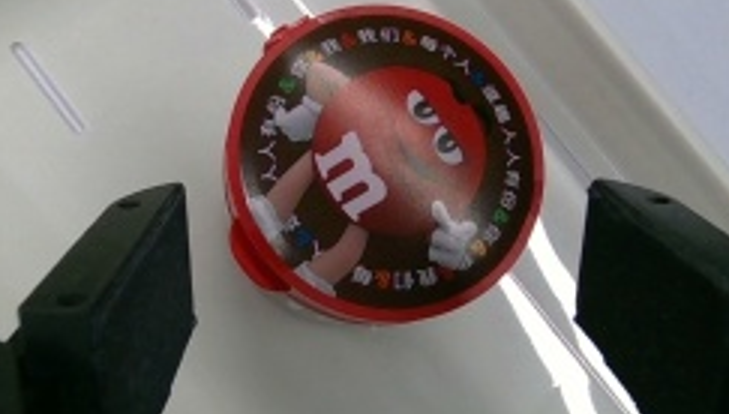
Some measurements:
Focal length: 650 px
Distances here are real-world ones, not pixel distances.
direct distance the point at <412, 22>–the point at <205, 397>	4.7 inches.
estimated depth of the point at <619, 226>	3.7 inches.
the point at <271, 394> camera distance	7.5 inches.
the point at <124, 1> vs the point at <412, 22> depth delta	2.5 inches.
